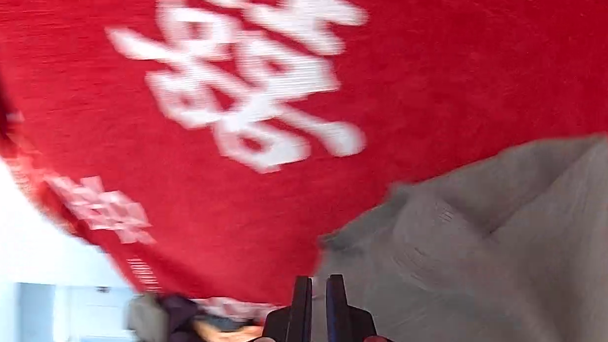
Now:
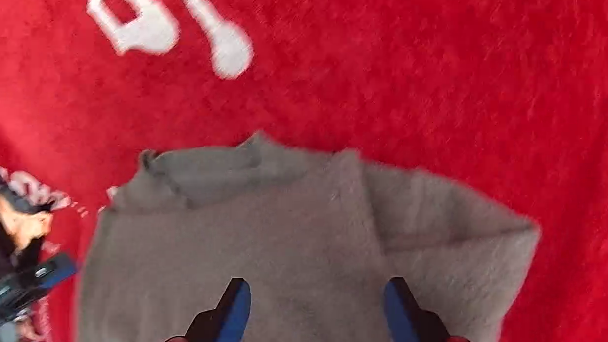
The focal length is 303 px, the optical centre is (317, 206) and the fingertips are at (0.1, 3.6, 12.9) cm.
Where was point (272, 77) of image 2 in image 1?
[380, 140]
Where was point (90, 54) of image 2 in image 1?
[247, 181]
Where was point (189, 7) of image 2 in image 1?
[299, 124]
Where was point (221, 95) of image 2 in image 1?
[358, 168]
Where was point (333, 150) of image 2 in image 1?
[448, 169]
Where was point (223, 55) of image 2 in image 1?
[343, 142]
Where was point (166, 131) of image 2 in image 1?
[331, 213]
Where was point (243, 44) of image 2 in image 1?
[351, 129]
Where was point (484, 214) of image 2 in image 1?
[562, 152]
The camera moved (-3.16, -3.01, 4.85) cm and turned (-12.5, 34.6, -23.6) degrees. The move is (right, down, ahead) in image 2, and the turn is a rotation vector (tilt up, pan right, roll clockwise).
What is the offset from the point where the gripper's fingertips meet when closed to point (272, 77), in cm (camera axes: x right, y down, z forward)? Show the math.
In image 1: (380, 140)
Lens distortion: too large to triangulate
Depth: about 16.7 cm
Right of the camera: about -2.7 cm
Down from the camera: about -7.6 cm
From the fingertips = (right, down, depth) - fingertips = (-2.7, -7.6, 16.7) - (0.1, 3.6, 12.9) = (-2.8, -11.2, 3.8) cm
Between the fingers? no
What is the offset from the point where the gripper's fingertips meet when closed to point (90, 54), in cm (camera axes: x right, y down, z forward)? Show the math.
In image 1: (247, 181)
Lens distortion: too large to triangulate
Depth: about 15.7 cm
Right of the camera: about -16.9 cm
Down from the camera: about -11.3 cm
From the fingertips = (right, down, depth) - fingertips = (-16.9, -11.3, 15.7) - (0.1, 3.6, 12.9) = (-17.0, -14.9, 2.8) cm
Between the fingers? no
